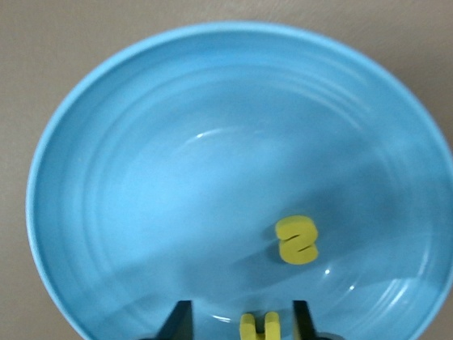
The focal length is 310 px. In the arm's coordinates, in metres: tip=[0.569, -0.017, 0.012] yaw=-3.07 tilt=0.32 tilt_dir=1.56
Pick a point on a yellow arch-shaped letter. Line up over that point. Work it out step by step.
Yellow arch-shaped letter: pixel (260, 331)
Going straight down, the gripper lands at: (243, 300)
Offset right in the image ≈ 0.009 m
Offset up in the image ≈ -0.022 m
Image right, in the arm's axes = (cos(yaw), sin(yaw)) = (cos(-3.07), sin(-3.07)) = (-0.997, -0.072)
Image up, in the arm's axes = (-sin(yaw), cos(yaw)) = (0.072, -0.997)
Move = offset right × image right + offset up × image up = 0.009 × (-0.997, -0.072) + (-0.022) × (0.072, -0.997) = (-0.011, 0.021) m
New position = tip + move = (0.569, -0.017) + (-0.011, 0.021) = (0.558, 0.004) m
Length of the move = √((-0.011)² + 0.021²) = 0.024 m
Lined up to begin with (within 0.02 m)? 0.024 ≥ 0.02, so no
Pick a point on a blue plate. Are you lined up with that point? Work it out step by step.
Blue plate: pixel (122, 162)
Going straight down, the gripper lands at: (243, 300)
Offset right in the image ≈ -0.053 m
Offset up in the image ≈ 0.081 m
Image right, in the arm's axes = (cos(yaw), sin(yaw)) = (cos(-3.07), sin(-3.07)) = (-0.997, -0.072)
Image up, in the arm's axes = (-sin(yaw), cos(yaw)) = (0.072, -0.997)
Move = offset right × image right + offset up × image up = -0.053 × (-0.997, -0.072) + 0.081 × (0.072, -0.997) = (0.059, -0.077) m
New position = tip + move = (0.569, -0.017) + (0.059, -0.077) = (0.628, -0.094) m
Length of the move = √(0.059² + (-0.077)²) = 0.097 m
Lined up (within 0.02 m)? 0.097 ≥ 0.02, so no
